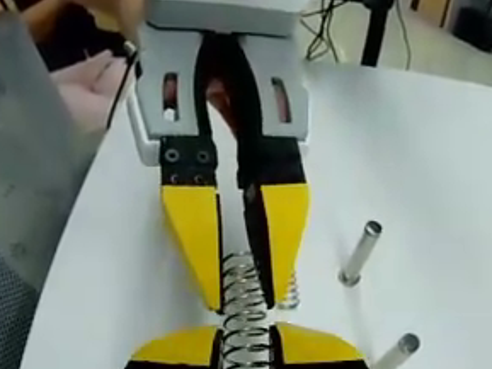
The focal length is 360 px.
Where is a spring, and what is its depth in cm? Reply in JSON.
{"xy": [247, 354], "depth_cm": 11.4}
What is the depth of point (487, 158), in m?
0.397
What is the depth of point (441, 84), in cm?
57.9
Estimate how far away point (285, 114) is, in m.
0.160
